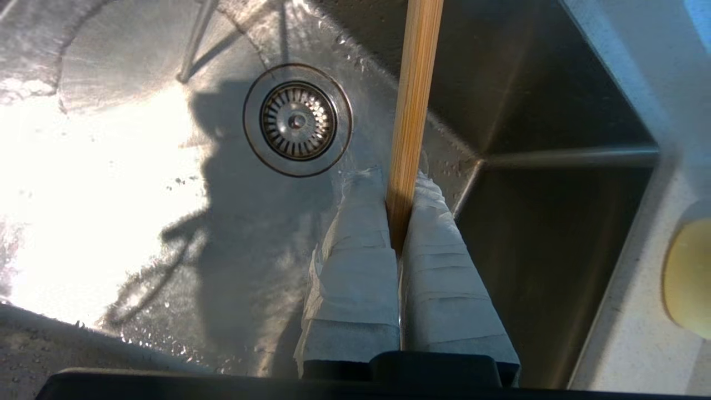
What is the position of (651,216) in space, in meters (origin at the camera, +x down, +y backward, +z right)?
(0.014, -0.312, 0.259)

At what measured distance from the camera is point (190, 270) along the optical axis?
355mm

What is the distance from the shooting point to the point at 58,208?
311 millimetres

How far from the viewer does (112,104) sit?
328mm

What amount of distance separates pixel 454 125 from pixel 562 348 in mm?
276

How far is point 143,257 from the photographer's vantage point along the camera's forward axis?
337mm

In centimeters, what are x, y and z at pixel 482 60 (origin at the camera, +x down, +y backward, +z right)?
(-13.5, -34.4, 12.1)

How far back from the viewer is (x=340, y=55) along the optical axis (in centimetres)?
43.1

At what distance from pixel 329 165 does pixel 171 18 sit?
212 millimetres

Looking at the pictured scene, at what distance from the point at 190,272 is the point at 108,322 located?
79 millimetres

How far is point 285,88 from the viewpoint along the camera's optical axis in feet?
1.316

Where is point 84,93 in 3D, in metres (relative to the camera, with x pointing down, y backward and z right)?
(-0.097, -0.318, -0.245)

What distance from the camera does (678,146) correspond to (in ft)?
1.048

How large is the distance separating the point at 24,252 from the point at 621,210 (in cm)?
52.9

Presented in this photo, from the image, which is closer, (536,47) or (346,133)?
(536,47)

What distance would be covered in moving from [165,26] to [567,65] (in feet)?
1.197

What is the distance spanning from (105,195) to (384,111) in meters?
0.315

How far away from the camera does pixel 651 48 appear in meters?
0.294

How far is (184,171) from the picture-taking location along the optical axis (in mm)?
355
